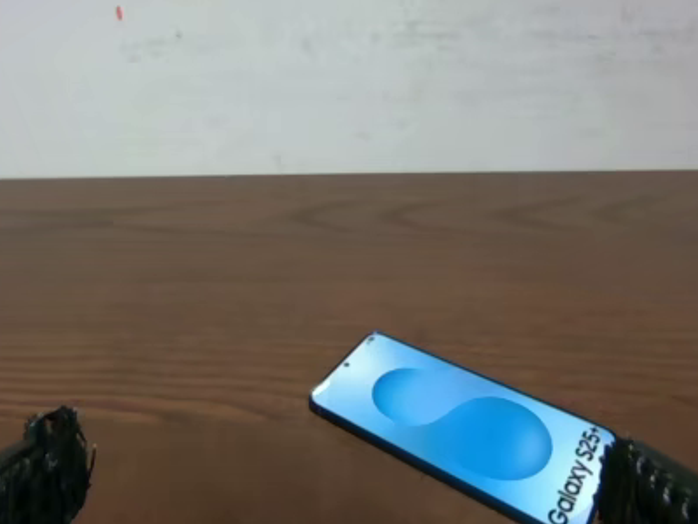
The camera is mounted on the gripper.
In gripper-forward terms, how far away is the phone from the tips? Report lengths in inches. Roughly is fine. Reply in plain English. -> 6 inches or so.
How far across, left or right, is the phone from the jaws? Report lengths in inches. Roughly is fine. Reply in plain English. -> 3 inches right, roughly.
